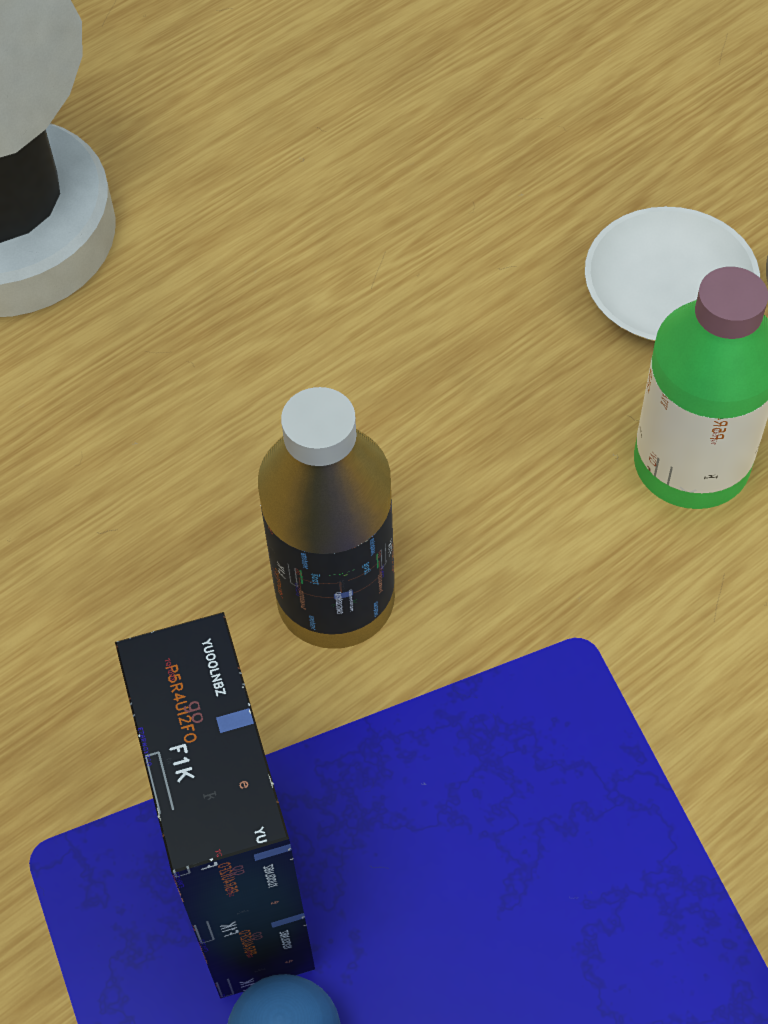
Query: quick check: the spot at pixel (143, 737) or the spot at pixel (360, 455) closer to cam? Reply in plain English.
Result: The spot at pixel (143, 737) sits closer.
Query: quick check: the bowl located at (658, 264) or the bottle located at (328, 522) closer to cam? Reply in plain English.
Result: The bottle sits closer.
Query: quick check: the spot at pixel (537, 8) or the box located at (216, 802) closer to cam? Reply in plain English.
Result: The box located at (216, 802) sits closer.
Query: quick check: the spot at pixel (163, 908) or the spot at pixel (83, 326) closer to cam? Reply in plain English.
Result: The spot at pixel (163, 908) sits closer.
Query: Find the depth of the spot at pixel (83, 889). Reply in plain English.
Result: 737 mm, roughly.
